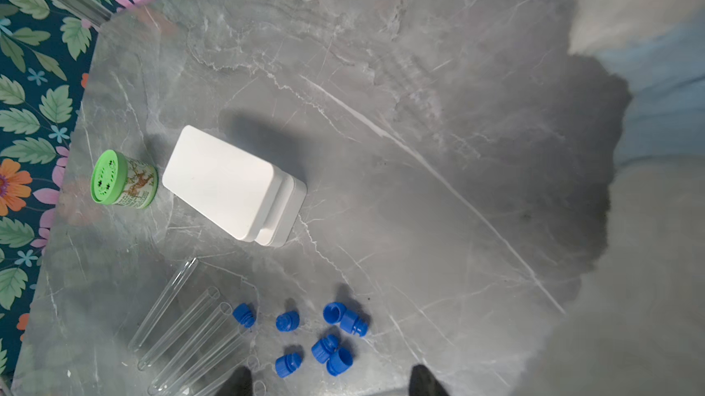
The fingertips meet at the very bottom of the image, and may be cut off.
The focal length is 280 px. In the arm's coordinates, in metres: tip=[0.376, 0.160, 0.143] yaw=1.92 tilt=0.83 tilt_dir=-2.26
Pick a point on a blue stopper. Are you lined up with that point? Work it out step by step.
Blue stopper: pixel (327, 345)
Going straight down, the gripper lands at: (407, 335)
Offset right in the picture ≈ -0.062 m
Offset up in the picture ≈ -0.012 m
Picture right, in the arm's axes = (cos(yaw), sin(yaw)) = (cos(1.92), sin(1.92)) = (-0.342, 0.940)
Picture up, in the arm's axes = (-sin(yaw), cos(yaw)) = (-0.940, -0.342)
Move = offset right * picture right + offset up * picture up = -0.062 * (-0.342, 0.940) + (-0.012) * (-0.940, -0.342) = (0.032, -0.054) m
Goal = tip + move = (0.376, 0.160) + (0.032, -0.054) = (0.408, 0.106) m
Length of the move = sqrt(0.032^2 + (-0.054)^2) = 0.063 m
Lined up (within 0.02 m)? 0.063 >= 0.02, so no
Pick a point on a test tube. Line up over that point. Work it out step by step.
Test tube: pixel (176, 283)
Going straight down, the gripper lands at: (407, 335)
Offset right in the picture ≈ -0.278 m
Offset up in the picture ≈ 0.035 m
Picture right, in the arm's axes = (cos(yaw), sin(yaw)) = (cos(1.92), sin(1.92)) = (-0.342, 0.940)
Picture up, in the arm's axes = (-sin(yaw), cos(yaw)) = (-0.940, -0.342)
Move = offset right * picture right + offset up * picture up = -0.278 * (-0.342, 0.940) + 0.035 * (-0.940, -0.342) = (0.062, -0.273) m
Goal = tip + move = (0.376, 0.160) + (0.062, -0.273) = (0.438, -0.113) m
Length of the move = sqrt(0.062^2 + (-0.273)^2) = 0.280 m
Lined up already (within 0.02 m)? 0.280 >= 0.02, so no
